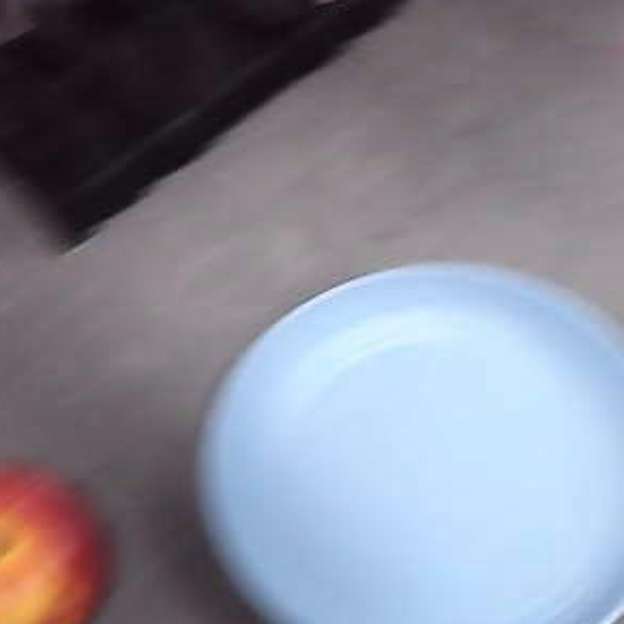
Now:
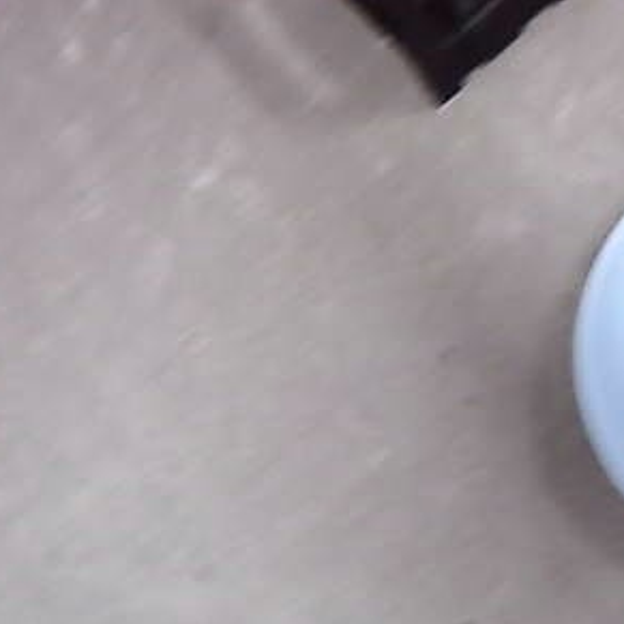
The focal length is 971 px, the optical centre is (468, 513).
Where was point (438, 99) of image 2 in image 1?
[61, 248]
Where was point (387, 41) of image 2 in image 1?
[7, 191]
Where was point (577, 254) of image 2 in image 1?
[209, 389]
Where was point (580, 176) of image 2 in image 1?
[207, 321]
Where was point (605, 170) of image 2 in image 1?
[231, 316]
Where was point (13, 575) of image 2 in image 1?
out of view
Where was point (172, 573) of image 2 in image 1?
out of view
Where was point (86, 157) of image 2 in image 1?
out of view
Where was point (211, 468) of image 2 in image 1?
out of view
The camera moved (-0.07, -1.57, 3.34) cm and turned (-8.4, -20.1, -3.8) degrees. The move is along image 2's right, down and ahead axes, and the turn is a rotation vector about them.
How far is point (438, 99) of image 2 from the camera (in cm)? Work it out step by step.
Same point in image 1: (61, 248)
Lens distortion: small
Corrected for the turn = (61, 248) rotated by (8.4, 20.1, 3.8) degrees = (435, 99)
Parallax in x = 435 - 438 = -3 px, too small to triangulate
Estimated depth ≈ 46.6 cm
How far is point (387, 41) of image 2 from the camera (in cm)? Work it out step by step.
Same point in image 1: (7, 191)
Lens distortion: small
Corrected for the turn = (7, 191) rotated by (8.4, 20.1, 3.8) degrees = (389, 44)
Parallax in y = 44 - 41 = 3 px, too small to triangulate
Estimated depth ≈ 48.8 cm
